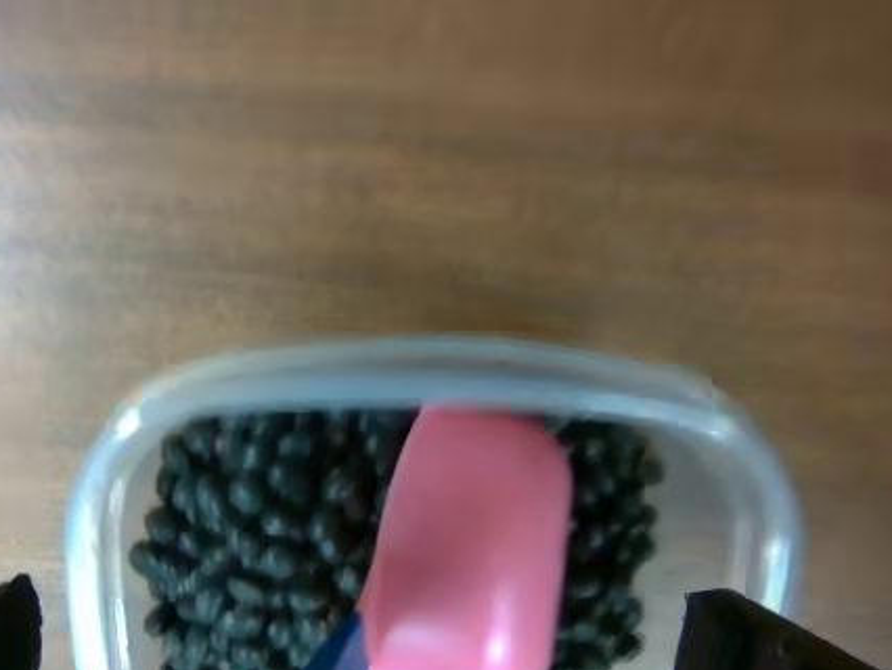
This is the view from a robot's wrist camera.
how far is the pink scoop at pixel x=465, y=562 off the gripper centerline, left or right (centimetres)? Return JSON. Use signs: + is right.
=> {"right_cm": 2.1}
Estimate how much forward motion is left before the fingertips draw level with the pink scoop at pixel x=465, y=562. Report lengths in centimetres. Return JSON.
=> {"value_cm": 4.5}
